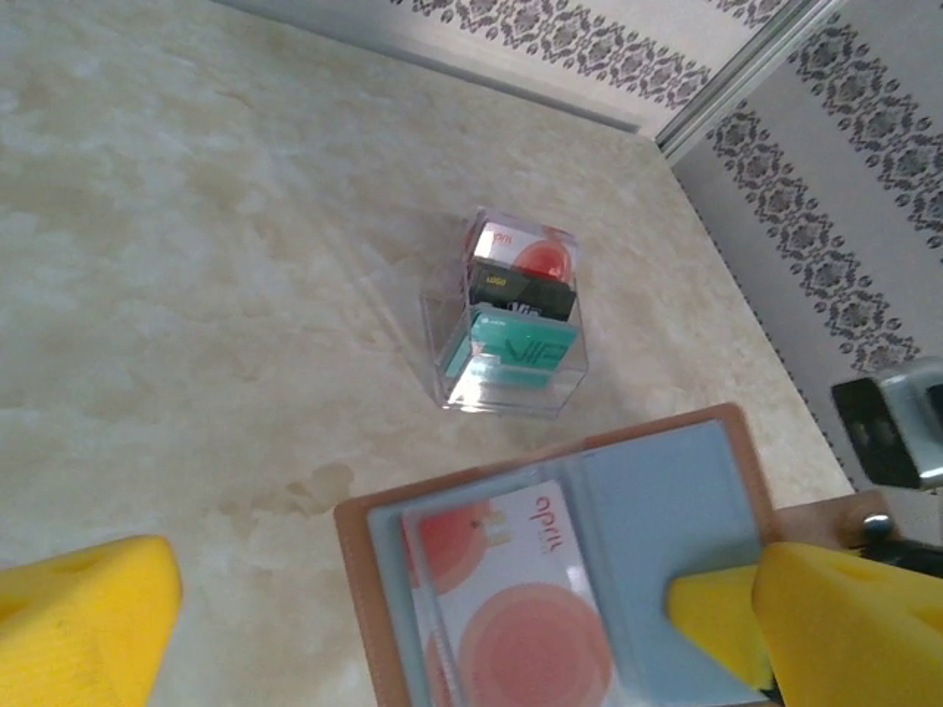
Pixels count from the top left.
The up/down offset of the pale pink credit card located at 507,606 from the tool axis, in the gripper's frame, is 94 mm down.
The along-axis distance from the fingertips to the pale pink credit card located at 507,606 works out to 74 mm.
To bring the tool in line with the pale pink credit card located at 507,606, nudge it right.
